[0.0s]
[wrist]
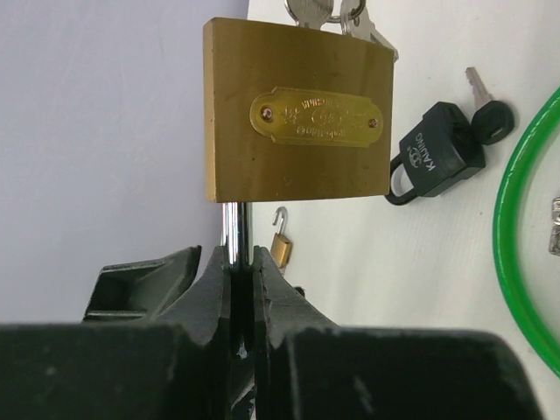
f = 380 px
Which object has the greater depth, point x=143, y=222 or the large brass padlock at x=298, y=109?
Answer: Point x=143, y=222.
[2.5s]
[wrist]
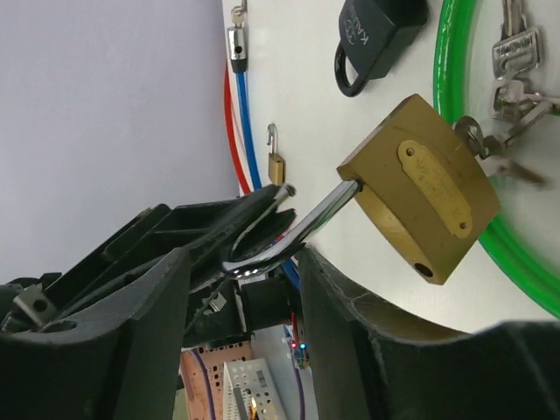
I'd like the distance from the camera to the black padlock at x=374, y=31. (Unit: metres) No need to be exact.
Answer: Approx. 0.21 m.
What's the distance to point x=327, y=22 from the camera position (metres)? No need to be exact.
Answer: Approx. 0.31 m.
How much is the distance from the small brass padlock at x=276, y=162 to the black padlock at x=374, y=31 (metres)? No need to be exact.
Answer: Approx. 0.26 m.
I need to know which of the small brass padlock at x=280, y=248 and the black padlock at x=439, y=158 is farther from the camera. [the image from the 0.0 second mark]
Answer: The small brass padlock.
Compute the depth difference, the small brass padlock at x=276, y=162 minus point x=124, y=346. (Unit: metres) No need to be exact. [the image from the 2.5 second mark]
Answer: Approx. 0.40 m.
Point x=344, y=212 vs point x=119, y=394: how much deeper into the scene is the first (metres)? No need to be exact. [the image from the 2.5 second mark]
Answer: Approx. 0.28 m.
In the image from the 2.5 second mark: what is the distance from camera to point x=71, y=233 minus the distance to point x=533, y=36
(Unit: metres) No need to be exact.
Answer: Approx. 0.53 m.
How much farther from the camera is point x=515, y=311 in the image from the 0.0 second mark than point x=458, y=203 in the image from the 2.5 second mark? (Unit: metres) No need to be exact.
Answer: 0.08 m.
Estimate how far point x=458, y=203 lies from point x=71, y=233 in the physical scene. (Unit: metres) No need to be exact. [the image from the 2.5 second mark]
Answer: Approx. 0.71 m.
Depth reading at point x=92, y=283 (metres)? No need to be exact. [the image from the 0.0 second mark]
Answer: Approx. 0.68 m.
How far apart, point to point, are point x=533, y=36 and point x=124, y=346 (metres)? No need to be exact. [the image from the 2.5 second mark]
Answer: Approx. 0.18 m.
